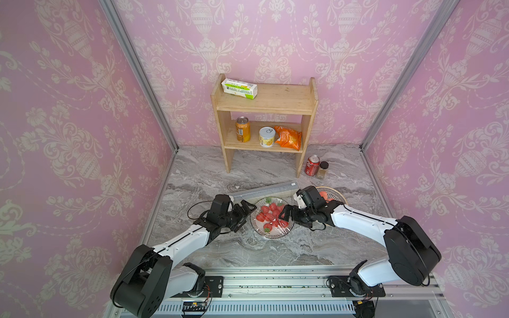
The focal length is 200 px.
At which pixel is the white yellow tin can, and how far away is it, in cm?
(267, 134), 90.4 cm
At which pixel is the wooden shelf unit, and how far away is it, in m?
(302, 101), 0.802 m
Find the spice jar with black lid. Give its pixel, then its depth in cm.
(324, 165), 101.1 cm
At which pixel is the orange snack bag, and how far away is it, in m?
(288, 137), 0.903 m
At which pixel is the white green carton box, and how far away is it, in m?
(249, 89), 0.776 m
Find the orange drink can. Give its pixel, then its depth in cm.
(242, 124), 87.4 cm
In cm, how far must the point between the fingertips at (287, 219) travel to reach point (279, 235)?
7.9
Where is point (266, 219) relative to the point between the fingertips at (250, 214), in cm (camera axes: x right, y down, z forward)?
6.8, 3.4, 3.3
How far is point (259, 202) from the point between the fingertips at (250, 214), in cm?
9.7
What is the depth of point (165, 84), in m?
0.950
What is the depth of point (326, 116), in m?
1.099
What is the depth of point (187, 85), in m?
0.957
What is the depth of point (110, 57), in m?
0.737
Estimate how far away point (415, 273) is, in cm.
42.2
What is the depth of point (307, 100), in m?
0.805
